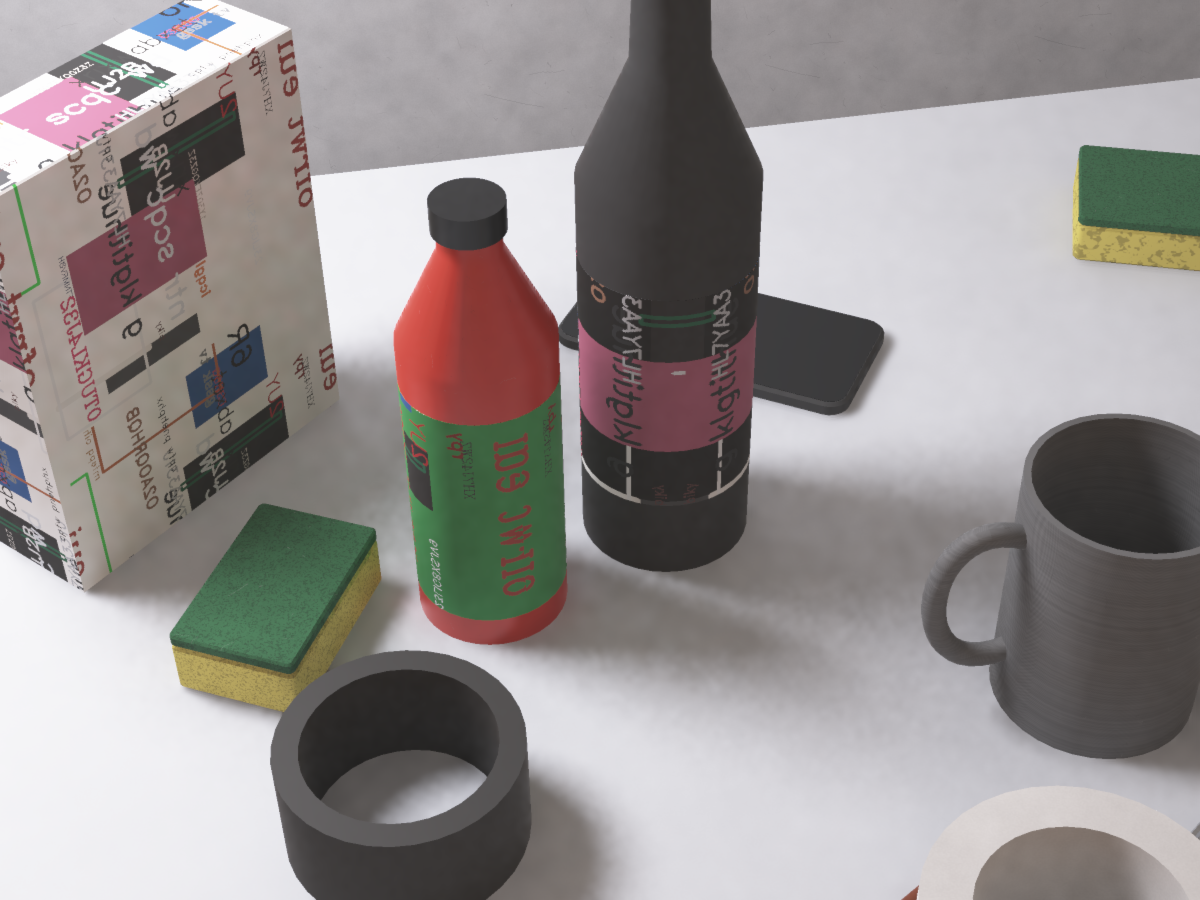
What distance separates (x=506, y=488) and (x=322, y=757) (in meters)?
0.129

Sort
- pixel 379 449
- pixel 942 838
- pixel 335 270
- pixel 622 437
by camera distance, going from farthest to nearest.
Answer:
pixel 335 270 → pixel 379 449 → pixel 622 437 → pixel 942 838

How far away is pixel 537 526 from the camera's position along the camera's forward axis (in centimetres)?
79.6

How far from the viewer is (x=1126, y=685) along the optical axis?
74.8 cm

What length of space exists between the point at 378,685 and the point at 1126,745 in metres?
0.300

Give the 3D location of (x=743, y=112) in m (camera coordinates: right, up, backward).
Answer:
(0.111, 0.260, -1.481)

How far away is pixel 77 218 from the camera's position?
30.12 inches

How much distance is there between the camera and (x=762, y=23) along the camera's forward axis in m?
1.434

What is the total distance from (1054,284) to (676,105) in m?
0.368

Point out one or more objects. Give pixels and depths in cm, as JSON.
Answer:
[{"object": "sponge", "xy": [276, 607], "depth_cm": 80.3}]

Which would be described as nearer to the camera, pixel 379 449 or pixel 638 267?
pixel 638 267

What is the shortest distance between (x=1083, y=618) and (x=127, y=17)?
2.867ft

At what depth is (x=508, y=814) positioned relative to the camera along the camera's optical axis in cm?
71.4

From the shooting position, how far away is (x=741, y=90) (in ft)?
4.815

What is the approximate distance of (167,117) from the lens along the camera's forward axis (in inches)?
30.88

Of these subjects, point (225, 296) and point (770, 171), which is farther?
point (770, 171)

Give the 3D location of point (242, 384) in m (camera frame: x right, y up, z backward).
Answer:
(-0.166, 0.030, -0.890)

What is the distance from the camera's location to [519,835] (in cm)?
73.2
